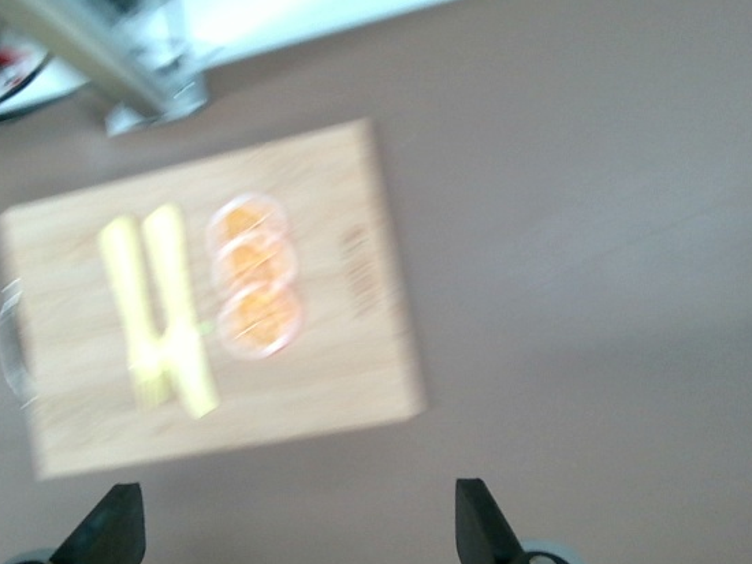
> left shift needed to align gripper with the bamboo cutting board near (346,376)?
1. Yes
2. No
2.
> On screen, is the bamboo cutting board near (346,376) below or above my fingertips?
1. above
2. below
1.
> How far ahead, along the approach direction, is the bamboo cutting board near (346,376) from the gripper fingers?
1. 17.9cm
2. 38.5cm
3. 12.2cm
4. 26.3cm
4.
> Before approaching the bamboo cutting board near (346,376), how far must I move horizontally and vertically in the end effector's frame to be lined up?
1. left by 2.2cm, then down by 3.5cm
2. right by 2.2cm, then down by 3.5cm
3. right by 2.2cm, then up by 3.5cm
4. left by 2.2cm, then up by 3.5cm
2.
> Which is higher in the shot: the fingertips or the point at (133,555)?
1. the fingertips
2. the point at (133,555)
1.
